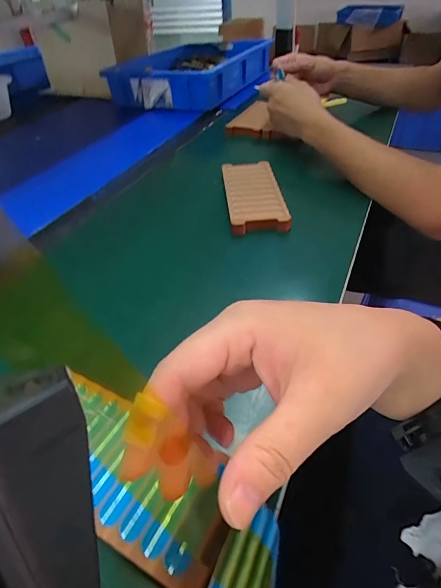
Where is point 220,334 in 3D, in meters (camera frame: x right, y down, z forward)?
(0.000, 0.017, 0.152)

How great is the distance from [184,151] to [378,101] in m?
0.442

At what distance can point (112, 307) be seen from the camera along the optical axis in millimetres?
619

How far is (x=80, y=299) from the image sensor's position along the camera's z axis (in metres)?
0.602

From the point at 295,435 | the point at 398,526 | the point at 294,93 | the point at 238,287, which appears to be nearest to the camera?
the point at 295,435

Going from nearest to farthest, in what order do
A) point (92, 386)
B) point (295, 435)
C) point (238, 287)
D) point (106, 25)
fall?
point (295, 435)
point (92, 386)
point (238, 287)
point (106, 25)

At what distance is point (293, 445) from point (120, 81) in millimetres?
885

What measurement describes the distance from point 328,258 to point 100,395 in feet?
1.478

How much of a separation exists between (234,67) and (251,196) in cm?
55.7

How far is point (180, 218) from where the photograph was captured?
22.97 inches

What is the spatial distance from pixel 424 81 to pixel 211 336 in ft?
2.796

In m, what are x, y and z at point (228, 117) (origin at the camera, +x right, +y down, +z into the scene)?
(0.017, -0.380, 0.785)

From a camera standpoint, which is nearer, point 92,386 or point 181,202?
point 92,386

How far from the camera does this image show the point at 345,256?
591mm

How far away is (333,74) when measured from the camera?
0.698 meters

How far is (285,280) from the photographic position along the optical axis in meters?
0.636

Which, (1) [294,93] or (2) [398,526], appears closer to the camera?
(2) [398,526]

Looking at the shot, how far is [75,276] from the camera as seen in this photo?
1.925 feet

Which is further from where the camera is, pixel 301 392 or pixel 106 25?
pixel 106 25

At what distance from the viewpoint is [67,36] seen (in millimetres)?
868

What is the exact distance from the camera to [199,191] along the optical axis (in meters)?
0.567

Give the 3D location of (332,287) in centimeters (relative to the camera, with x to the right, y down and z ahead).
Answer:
(19.2, -1.2, 62.7)

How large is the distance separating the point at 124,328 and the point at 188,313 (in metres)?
0.116
